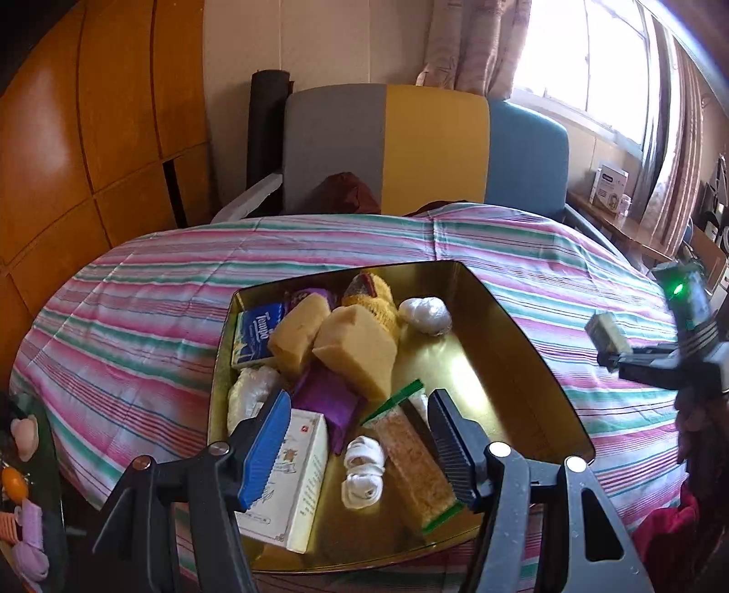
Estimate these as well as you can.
The point at (134, 186) from the gold tin @ (515, 365), distance? Roughly is fine.
=> The distance is about 119 centimeters.
From the camera's point of view, is the point at (235, 205) or the gold tin @ (515, 365) farther away?
=> It's the point at (235, 205).
Estimate the camera's range to the point at (134, 186). Roughly is fine.
=> About 69 centimeters from the camera.
Depth to the point at (371, 128), please. Roughly is fine.
=> Estimated at 82 centimeters.
I want to know how far the point at (371, 128) is from the point at (257, 450). Roughly is fine.
=> Roughly 103 centimeters in a straight line.
farther from camera: the point at (243, 267) than the point at (150, 236)? Write 1 for yes and 0 for no.
=> 0
Who's closer to the camera, the point at (258, 192) or the point at (257, 450)?
=> The point at (257, 450), by the look of it.
